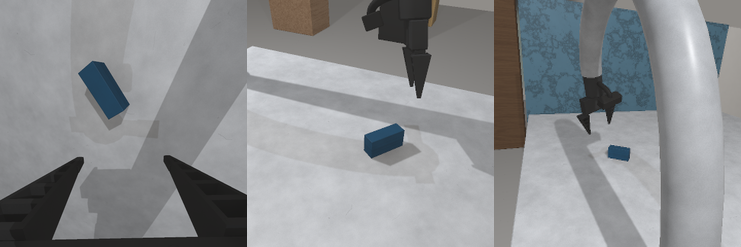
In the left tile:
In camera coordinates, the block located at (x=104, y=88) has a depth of 16.6 centimeters.
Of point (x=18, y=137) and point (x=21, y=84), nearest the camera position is point (x=21, y=84).
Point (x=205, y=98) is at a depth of 17.5 centimeters.
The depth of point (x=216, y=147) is 19.4 centimeters.
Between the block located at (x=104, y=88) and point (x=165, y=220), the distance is 28.8 centimeters.
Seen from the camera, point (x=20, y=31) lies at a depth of 20.7 centimeters.
